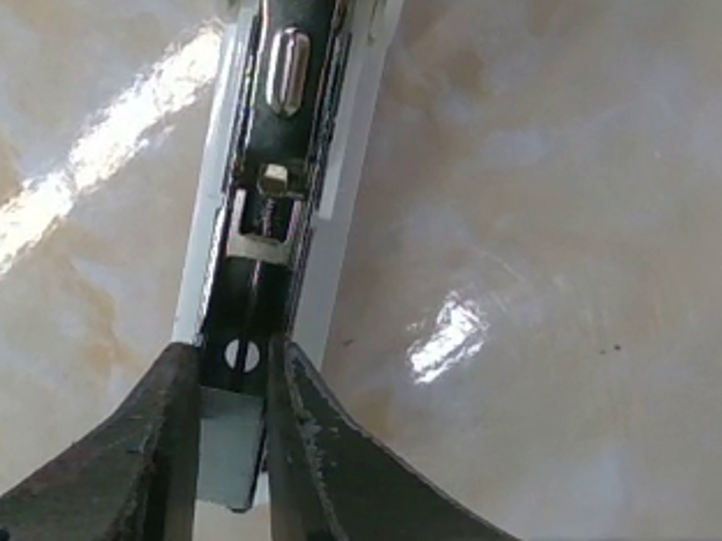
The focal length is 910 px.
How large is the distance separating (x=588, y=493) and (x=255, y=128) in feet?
0.354

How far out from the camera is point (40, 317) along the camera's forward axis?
0.595 feet

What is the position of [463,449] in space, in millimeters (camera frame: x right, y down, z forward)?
(21, 37, 191)

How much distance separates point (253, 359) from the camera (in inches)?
5.78

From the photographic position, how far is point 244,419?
0.477 feet

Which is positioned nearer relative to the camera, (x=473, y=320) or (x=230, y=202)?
(x=230, y=202)

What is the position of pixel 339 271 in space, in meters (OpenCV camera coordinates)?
(-0.005, 0.000, 0.181)

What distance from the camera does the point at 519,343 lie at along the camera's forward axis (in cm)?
18.7

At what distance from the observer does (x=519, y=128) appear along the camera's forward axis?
0.178 metres

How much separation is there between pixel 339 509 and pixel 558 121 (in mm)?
115

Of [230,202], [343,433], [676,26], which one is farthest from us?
[676,26]

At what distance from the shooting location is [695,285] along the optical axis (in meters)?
0.186

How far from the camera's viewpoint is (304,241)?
146 millimetres

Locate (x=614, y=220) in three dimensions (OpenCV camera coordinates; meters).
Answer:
(0.049, -0.010, 0.182)

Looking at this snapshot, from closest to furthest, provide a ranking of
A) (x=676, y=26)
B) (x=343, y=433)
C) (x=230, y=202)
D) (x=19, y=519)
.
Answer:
(x=19, y=519) < (x=343, y=433) < (x=230, y=202) < (x=676, y=26)

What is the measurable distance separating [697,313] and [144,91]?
0.117 meters

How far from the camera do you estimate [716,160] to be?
0.181 meters

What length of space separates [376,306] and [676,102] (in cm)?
6.9

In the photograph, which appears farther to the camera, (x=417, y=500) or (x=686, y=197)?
(x=686, y=197)

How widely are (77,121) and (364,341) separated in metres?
0.072

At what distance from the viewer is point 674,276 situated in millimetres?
185

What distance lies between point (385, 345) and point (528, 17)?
0.228 feet

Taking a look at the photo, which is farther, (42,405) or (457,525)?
(42,405)
